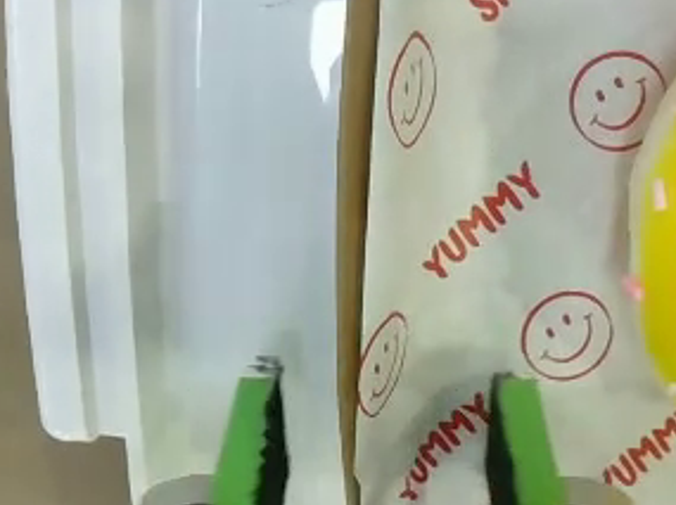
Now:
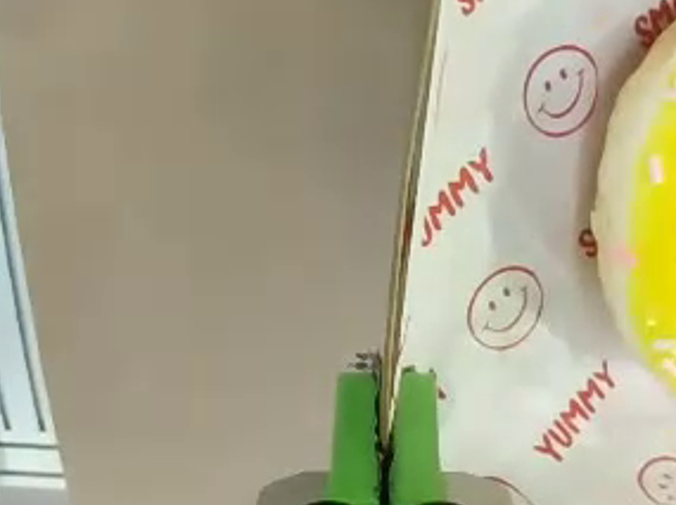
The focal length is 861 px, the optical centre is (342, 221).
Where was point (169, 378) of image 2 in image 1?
out of view
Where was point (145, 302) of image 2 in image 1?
out of view
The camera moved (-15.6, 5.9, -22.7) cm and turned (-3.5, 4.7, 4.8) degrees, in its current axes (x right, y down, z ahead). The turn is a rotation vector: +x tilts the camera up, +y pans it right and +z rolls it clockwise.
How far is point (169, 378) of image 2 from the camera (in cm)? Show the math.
In image 1: out of view, so can't triangulate
Estimated depth ≈ 44.7 cm
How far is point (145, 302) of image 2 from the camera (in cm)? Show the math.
In image 1: out of view, so can't triangulate
Estimated depth ≈ 42.9 cm
